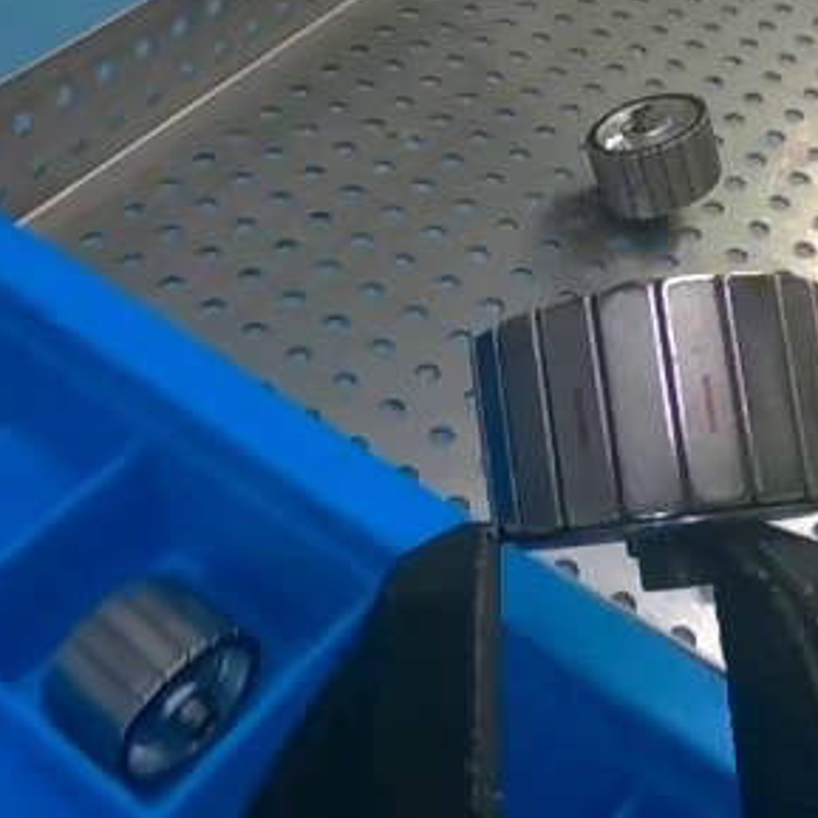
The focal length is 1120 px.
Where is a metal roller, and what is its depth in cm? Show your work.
Location: (672, 400)
Edges: (648, 284), (676, 520)
Apparent size = sqrt((676 - 648)^2 + (520 - 284)^2) = 238 px
True size ≈ 2.1 cm
Distance from the camera = focal length * true size / apparent size = 1120 * 2.1 / 238 = 9.9 cm
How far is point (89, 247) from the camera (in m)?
0.300
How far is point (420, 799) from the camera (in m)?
0.065
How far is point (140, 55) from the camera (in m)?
0.322
